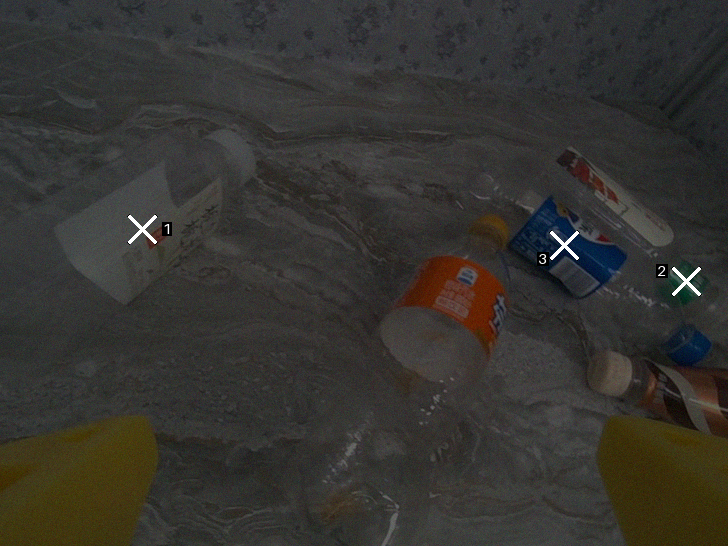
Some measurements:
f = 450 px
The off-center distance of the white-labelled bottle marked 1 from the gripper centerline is 5 inches to the left.
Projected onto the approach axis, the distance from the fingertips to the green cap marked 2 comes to 11 inches.
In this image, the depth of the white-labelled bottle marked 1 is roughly 9 inches.
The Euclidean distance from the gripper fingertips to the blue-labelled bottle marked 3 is 12 inches.
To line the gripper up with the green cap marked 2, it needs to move 10 inches to the right.
